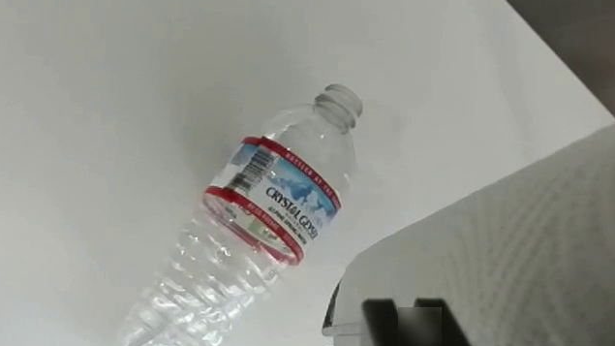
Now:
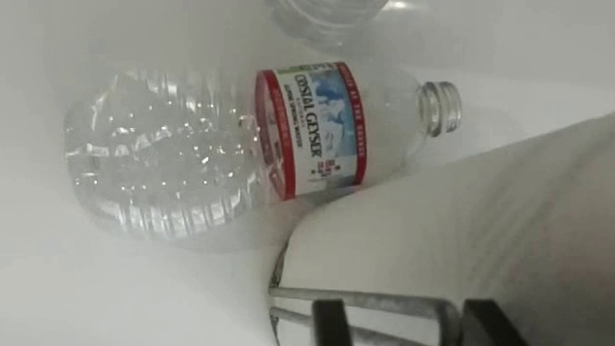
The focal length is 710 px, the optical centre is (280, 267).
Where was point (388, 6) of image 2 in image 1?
out of view
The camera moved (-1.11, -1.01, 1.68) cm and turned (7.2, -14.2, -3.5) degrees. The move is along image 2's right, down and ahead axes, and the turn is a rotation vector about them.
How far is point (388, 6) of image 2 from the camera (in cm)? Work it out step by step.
Same point in image 1: out of view, so can't triangulate
Depth ~ 40.4 cm
